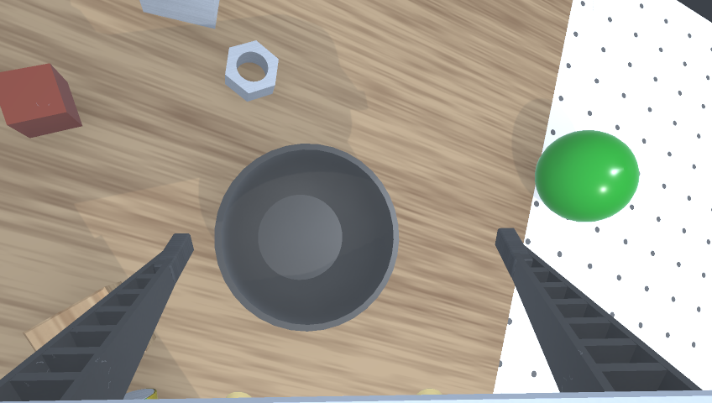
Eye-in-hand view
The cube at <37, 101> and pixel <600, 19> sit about 0.363 m from each other.
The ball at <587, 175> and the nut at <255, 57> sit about 0.195 m from each other.
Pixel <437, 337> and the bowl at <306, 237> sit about 0.099 m from each other.
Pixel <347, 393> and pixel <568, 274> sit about 0.167 m from each other.
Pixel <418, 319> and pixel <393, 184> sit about 0.081 m from each other.
